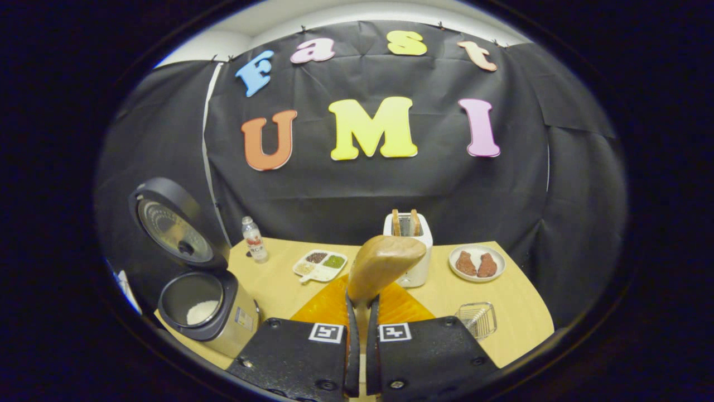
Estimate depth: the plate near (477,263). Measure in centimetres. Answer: 46
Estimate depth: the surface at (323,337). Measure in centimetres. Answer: 6
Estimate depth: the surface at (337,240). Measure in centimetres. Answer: 79
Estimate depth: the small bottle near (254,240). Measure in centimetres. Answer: 52
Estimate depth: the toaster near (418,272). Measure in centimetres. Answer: 41
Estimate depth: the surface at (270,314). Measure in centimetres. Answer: 33
